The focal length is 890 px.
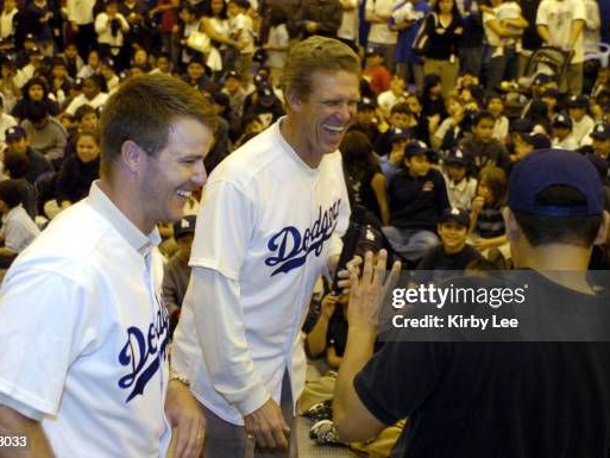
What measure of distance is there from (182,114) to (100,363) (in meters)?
0.70

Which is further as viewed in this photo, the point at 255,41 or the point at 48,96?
the point at 255,41

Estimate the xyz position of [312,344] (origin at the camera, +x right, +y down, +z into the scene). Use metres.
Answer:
(0.05, 0.87, 6.73)

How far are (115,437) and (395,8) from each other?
45.7 ft

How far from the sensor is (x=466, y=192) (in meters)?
9.72

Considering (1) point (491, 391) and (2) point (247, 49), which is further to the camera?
(2) point (247, 49)

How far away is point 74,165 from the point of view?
9.22 meters

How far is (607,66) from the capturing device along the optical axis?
50.3 feet

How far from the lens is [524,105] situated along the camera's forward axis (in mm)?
13549

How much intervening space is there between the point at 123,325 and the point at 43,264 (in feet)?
0.91

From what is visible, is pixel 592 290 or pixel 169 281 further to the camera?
pixel 169 281

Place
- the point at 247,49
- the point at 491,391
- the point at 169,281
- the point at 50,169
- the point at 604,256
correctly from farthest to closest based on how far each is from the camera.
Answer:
the point at 247,49
the point at 50,169
the point at 169,281
the point at 604,256
the point at 491,391

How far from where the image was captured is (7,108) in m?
14.9

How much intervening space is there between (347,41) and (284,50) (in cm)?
125

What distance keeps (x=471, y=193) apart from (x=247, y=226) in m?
6.92

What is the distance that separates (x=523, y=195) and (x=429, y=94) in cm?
1147

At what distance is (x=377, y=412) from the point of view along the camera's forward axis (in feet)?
7.27

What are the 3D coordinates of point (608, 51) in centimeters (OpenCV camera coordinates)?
(532, -311, 1552)

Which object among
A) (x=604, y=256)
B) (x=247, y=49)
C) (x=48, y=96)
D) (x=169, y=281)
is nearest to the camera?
(x=604, y=256)

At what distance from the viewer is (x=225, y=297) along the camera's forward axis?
3.05m

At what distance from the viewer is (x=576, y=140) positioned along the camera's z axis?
11.3m

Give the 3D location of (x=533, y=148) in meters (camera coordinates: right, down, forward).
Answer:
(2.55, -0.90, 9.88)

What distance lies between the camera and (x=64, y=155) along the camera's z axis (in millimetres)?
10705
